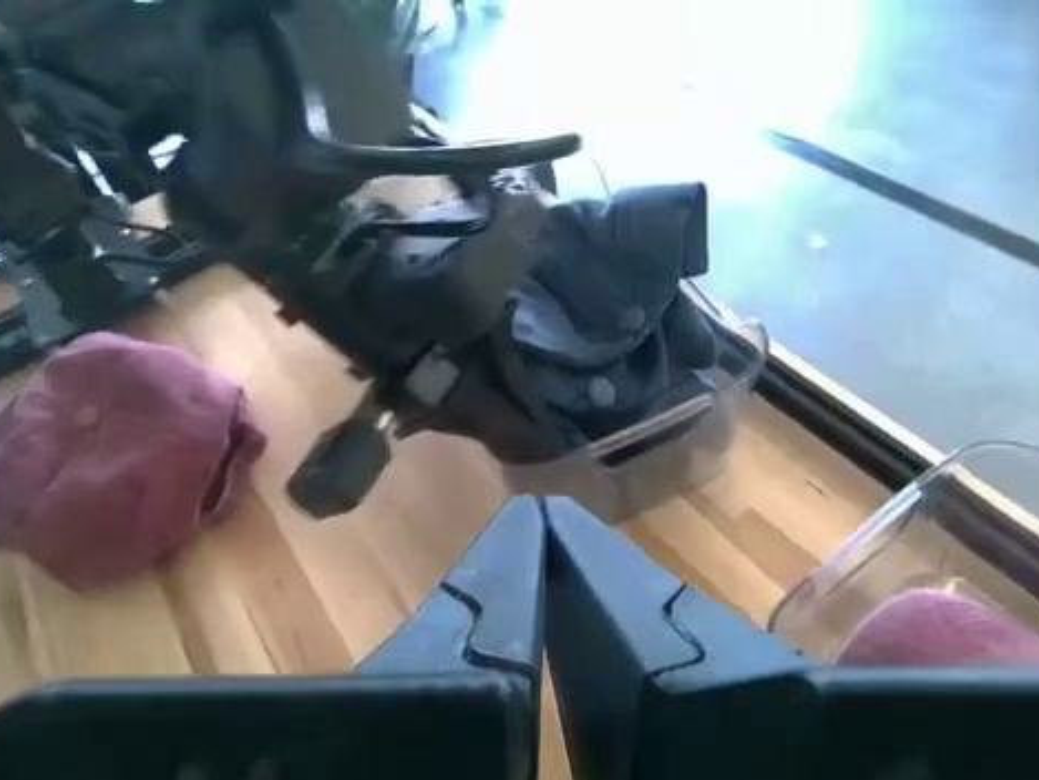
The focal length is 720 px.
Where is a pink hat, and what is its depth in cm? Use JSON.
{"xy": [80, 468], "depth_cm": 46.7}
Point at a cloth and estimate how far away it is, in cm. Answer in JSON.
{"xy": [612, 333], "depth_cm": 41.5}
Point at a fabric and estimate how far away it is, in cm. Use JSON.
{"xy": [933, 630], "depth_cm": 33.4}
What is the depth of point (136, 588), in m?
0.491
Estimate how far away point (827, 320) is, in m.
1.617
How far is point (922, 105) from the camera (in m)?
2.128
